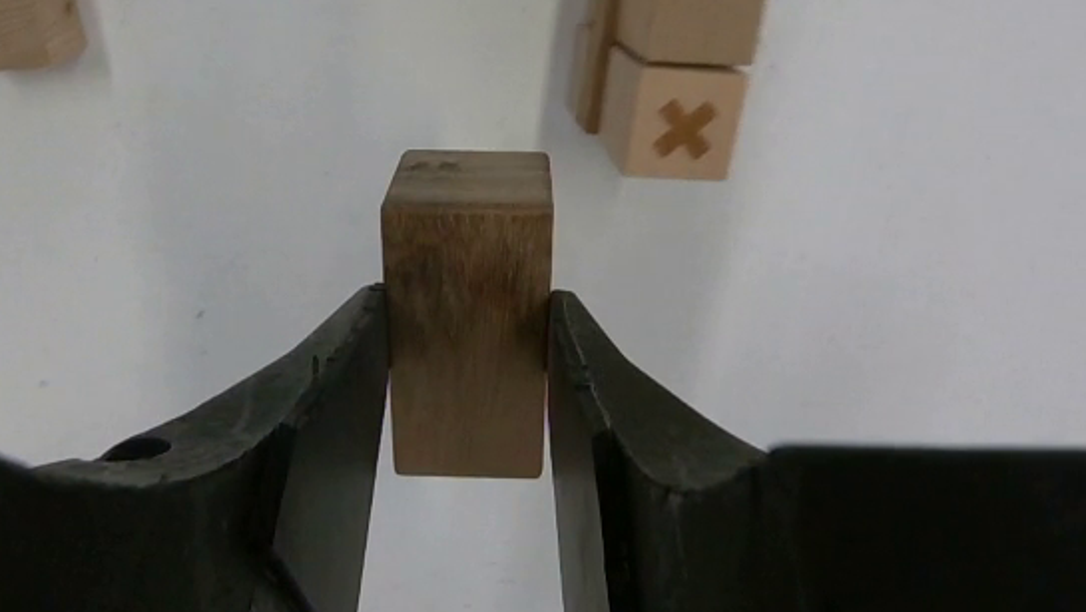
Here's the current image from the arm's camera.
If I put my fingers on the right side of the tan cube at pixel x=672, y=116, from the camera's view, are they between the tan cube at pixel x=672, y=116 and the block at pixel x=465, y=212? Return JSON.
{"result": "no"}
Would a hand coming straight in from the right edge of the frame pass the tan cube at pixel x=672, y=116's horizontal position before reaching the block at pixel x=465, y=212's? Return JSON.
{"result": "yes"}
